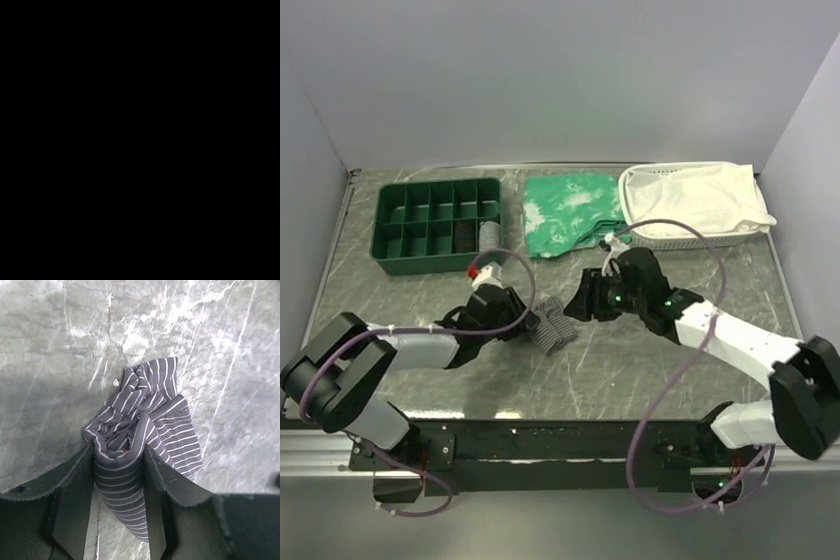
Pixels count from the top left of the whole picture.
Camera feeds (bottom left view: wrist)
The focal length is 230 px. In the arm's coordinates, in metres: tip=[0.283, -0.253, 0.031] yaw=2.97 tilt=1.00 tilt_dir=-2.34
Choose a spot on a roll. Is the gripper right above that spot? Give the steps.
Roll: at (135, 438)
Where the gripper would land: (118, 448)
Offset right in the picture ≈ 0.009 m
Offset up in the picture ≈ 0.006 m
Picture right, in the arm's axes = (cos(yaw), sin(yaw)) = (cos(2.97), sin(2.97)) = (-0.985, 0.171)
Picture up, in the arm's axes = (-sin(yaw), cos(yaw)) = (-0.171, -0.985)
Move = offset right × picture right + offset up × picture up = 0.009 × (-0.985, 0.171) + 0.006 × (-0.171, -0.985) = (-0.010, -0.004) m
New position = tip + move = (0.283, -0.253) + (-0.010, -0.004) = (0.273, -0.257) m
Distance to move = √((-0.010)² + (-0.004)²) = 0.011 m
Lined up (within 0.02 m)? 0.011 < 0.02, so yes
